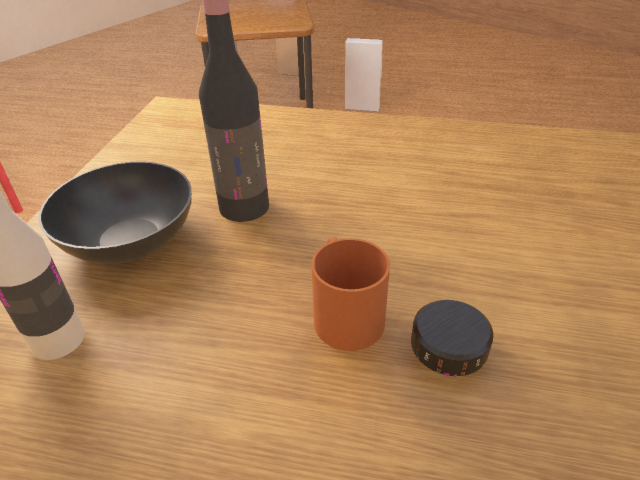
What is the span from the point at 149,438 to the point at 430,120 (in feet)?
2.440

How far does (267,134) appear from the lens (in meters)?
0.973

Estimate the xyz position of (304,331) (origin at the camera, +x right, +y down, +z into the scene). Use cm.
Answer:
(-1.8, 10.6, 61.3)

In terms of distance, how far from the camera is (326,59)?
291.5cm

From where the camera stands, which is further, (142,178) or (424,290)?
(142,178)

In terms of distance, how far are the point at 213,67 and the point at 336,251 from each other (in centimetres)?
27.2

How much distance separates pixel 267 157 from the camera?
91.1cm

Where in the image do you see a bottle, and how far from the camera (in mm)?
[232, 122], 672 mm

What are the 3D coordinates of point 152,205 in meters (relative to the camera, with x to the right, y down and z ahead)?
(-0.249, -0.051, 0.787)

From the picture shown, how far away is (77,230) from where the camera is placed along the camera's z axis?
738mm

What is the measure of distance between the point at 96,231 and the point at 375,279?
0.413 metres

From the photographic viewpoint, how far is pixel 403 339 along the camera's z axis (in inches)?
23.66

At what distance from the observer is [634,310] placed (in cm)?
62.7

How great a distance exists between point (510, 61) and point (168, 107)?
2.319 meters

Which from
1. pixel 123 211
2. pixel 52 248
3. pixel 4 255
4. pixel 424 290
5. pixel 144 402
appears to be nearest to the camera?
pixel 4 255

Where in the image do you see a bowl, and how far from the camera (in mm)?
[117,211], 783 mm

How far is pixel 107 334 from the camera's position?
0.616 meters

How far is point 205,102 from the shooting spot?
0.664m

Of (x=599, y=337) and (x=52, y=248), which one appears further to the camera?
(x=52, y=248)
